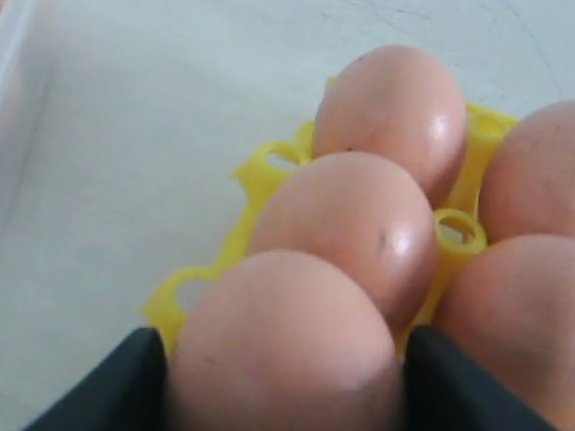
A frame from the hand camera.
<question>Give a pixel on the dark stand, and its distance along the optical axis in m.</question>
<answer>Not in this picture.</answer>
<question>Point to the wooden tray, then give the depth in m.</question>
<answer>Wooden tray not found.</answer>
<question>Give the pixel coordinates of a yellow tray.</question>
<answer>column 479, row 144</answer>
